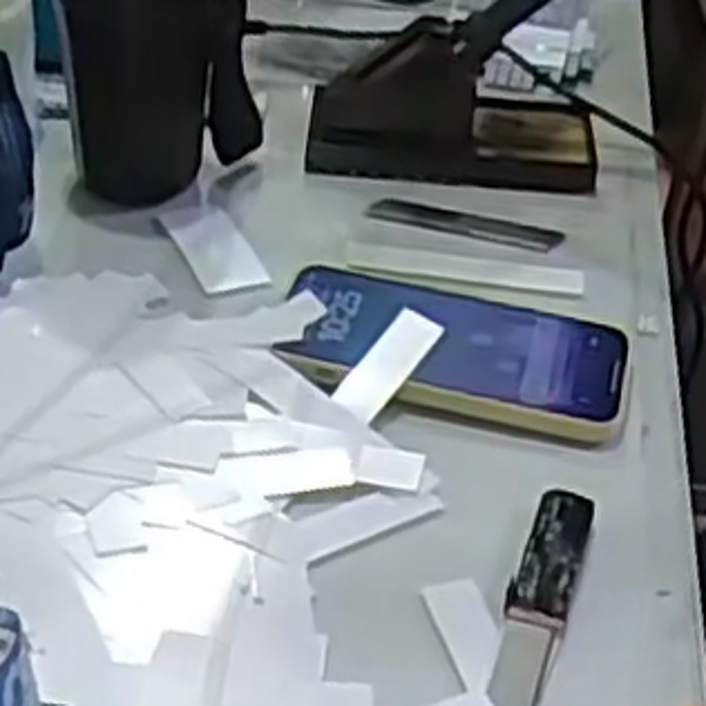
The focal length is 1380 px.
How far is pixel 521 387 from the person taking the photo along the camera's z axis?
0.633 m

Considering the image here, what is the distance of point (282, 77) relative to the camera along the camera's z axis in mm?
881

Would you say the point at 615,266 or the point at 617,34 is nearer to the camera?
the point at 615,266

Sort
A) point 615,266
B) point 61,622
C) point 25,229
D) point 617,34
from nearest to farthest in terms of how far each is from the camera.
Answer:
point 61,622, point 25,229, point 615,266, point 617,34

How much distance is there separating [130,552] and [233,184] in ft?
0.950

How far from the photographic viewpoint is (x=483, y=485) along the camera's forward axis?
1.938 ft

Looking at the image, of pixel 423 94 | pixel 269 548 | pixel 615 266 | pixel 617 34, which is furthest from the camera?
pixel 617 34

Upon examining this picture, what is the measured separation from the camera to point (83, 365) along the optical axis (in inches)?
24.34

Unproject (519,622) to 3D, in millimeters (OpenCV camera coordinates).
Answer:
(62, 101, 522)

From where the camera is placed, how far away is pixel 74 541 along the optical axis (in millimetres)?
532

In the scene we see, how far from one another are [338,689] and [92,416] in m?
0.173

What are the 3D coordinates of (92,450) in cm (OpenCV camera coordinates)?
(-10.9, 4.1, 57.2)

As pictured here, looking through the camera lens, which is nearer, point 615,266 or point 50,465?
point 50,465

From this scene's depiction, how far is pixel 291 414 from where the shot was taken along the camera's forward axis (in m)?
0.599

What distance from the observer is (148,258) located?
27.36 inches

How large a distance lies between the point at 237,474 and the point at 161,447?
0.035m

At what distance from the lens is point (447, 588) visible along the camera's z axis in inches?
21.10

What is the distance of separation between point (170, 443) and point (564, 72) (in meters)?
0.435

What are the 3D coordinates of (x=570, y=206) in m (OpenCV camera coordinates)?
(0.120, -0.081, 0.789)

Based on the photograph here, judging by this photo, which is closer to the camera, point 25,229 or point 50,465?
point 50,465

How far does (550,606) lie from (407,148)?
353 mm

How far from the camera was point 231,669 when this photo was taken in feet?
1.603

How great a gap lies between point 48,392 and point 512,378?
0.210m
